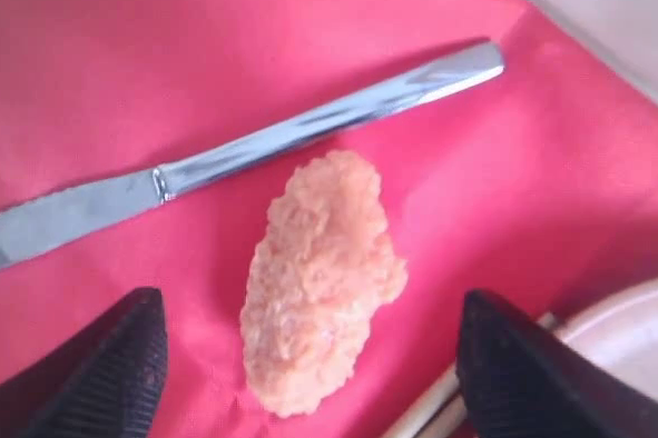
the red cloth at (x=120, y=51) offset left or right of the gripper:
left by 0.061 m
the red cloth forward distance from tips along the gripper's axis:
0.079 m
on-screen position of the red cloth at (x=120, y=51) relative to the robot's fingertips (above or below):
above
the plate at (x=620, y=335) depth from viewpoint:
0.143 m
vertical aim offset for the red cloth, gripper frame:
up by 0.049 m
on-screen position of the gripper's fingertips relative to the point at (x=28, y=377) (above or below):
above
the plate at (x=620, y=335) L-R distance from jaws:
right by 0.079 m
